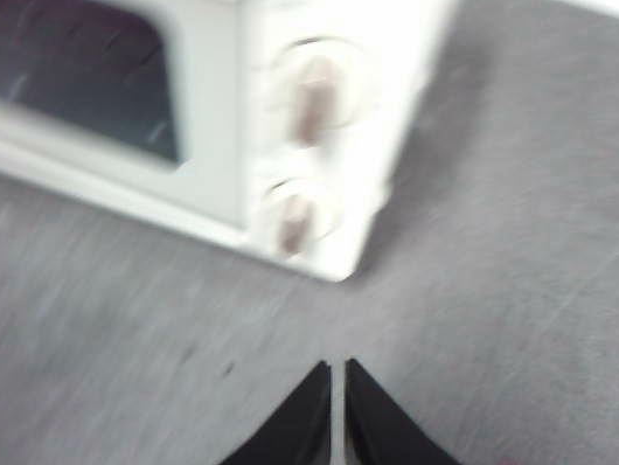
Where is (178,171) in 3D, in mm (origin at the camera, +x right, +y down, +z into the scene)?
(-68, -32, 279)

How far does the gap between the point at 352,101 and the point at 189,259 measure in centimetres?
17.2

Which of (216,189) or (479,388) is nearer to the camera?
(216,189)

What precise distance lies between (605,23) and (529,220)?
1.089 feet

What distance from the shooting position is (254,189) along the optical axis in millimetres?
262

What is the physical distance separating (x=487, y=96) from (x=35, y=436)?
0.424 m

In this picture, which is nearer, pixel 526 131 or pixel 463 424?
pixel 463 424

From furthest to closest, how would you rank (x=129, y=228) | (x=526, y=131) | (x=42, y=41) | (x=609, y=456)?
1. (x=526, y=131)
2. (x=129, y=228)
3. (x=609, y=456)
4. (x=42, y=41)

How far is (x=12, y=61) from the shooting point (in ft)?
0.863

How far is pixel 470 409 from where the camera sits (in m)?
0.290

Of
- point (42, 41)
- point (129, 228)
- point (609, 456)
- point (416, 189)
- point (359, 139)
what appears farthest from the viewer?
point (416, 189)

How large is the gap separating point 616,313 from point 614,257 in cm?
5.0

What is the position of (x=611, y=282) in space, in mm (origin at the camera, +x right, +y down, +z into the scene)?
(209, 34, 357)

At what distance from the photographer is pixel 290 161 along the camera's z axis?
24.0 cm

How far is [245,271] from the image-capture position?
33.2 cm

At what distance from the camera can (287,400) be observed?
99 millimetres

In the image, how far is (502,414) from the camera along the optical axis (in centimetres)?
29.1

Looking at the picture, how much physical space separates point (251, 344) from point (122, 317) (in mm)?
75

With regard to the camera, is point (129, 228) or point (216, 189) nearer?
point (216, 189)

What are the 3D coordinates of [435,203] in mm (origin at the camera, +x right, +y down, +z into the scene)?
(93, -21, 385)

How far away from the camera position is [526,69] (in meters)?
0.503

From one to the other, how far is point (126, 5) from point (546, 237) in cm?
30.6

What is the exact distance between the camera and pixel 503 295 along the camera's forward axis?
341 millimetres
